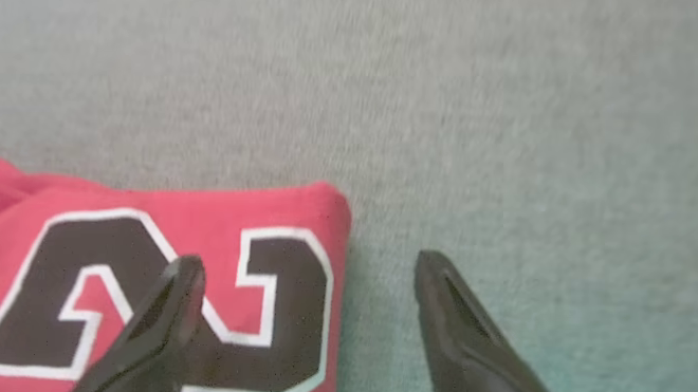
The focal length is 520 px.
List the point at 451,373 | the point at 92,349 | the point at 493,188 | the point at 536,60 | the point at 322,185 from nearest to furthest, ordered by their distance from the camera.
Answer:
the point at 451,373, the point at 92,349, the point at 322,185, the point at 493,188, the point at 536,60

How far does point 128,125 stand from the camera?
205mm

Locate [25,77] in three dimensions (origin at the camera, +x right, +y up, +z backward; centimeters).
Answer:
(-15.8, 5.8, -24.4)

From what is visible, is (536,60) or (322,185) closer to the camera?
(322,185)

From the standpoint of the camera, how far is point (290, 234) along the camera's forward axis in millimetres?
121

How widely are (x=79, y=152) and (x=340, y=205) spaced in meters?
0.13

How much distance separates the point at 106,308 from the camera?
0.370 ft

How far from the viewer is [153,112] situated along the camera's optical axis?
0.20 meters

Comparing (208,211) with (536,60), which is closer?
(208,211)

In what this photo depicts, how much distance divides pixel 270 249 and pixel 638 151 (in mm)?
106

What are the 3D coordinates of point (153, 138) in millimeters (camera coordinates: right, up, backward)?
(-75, 22, -197)

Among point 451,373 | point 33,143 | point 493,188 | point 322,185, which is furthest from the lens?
point 33,143

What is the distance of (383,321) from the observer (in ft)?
0.46

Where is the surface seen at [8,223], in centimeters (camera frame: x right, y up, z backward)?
(-9.2, -0.7, -13.3)

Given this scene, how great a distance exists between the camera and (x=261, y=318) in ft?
0.36

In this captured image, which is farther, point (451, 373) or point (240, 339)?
point (240, 339)

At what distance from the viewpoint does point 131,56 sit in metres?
0.23

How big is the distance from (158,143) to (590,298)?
15.4cm

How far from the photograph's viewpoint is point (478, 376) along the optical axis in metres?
0.08

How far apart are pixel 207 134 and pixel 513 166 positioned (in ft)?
0.35

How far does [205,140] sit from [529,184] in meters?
0.11

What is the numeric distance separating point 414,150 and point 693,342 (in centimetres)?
8.7

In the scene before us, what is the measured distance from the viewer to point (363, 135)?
0.571 feet
